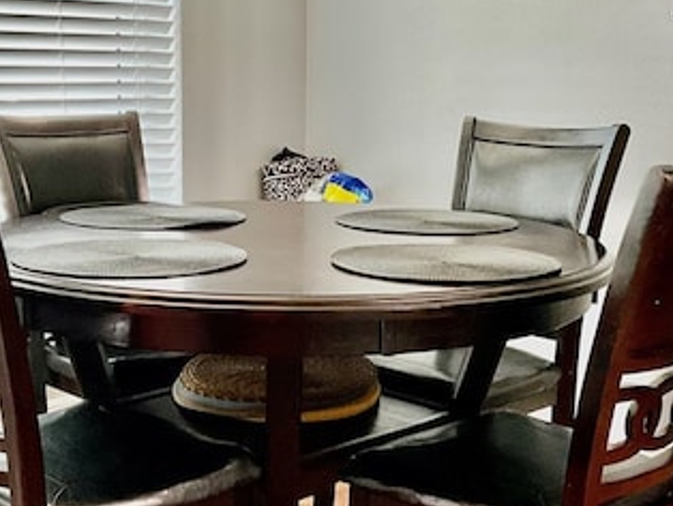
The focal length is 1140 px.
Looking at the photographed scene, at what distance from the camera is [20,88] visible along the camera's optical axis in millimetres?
3284

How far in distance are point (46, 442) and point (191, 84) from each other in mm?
2074

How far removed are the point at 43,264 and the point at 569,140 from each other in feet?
4.42

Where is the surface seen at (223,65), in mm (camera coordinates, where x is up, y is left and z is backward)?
(624, 376, -3797)

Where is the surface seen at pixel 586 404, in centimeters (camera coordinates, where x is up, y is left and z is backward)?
(-21, -35, -162)

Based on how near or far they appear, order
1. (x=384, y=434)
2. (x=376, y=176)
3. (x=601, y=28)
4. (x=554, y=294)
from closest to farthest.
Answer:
(x=554, y=294) → (x=384, y=434) → (x=601, y=28) → (x=376, y=176)

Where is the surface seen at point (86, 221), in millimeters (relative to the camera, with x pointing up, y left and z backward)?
(64, 513, -2320)

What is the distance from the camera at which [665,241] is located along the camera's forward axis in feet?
5.03

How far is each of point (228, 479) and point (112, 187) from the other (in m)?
1.18

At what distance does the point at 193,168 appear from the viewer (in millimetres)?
3761

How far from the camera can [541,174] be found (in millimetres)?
2683

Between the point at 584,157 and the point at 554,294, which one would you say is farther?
the point at 584,157

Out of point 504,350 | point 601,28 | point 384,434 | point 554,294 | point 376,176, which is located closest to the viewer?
point 554,294

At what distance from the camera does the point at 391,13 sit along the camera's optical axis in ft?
12.4

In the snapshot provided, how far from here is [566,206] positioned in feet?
8.59

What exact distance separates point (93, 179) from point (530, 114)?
141cm

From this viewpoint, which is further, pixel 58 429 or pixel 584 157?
pixel 584 157

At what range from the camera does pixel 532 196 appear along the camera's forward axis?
2687mm

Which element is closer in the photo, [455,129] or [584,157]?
[584,157]

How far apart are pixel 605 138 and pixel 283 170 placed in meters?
1.51

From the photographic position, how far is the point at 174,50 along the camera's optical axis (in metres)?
3.66

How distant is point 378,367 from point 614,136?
744 mm

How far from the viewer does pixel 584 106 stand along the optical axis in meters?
3.35
